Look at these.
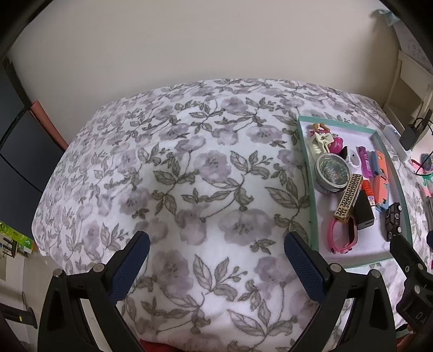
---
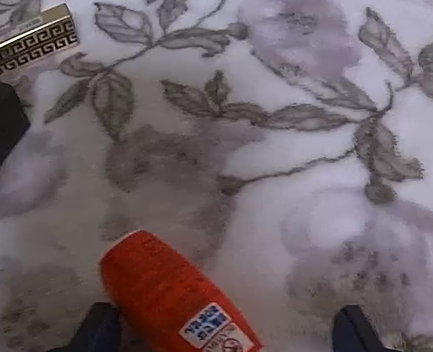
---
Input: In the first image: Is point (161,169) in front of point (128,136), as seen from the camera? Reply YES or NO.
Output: YES
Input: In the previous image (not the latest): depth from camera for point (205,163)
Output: Its depth is about 312mm.
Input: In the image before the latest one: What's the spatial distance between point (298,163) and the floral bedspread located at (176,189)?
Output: Roughly 227mm.
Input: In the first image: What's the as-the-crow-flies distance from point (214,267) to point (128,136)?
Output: roughly 417mm
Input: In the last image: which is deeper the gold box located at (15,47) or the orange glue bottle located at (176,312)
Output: The gold box, it's more distant.
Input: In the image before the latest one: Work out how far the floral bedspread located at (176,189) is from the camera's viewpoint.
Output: 292mm from the camera.
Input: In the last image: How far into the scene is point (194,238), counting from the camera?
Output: Its depth is about 143mm.
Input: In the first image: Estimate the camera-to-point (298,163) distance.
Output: The camera is 276mm from point (298,163).
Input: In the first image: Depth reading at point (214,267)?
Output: I'd estimate 214mm.
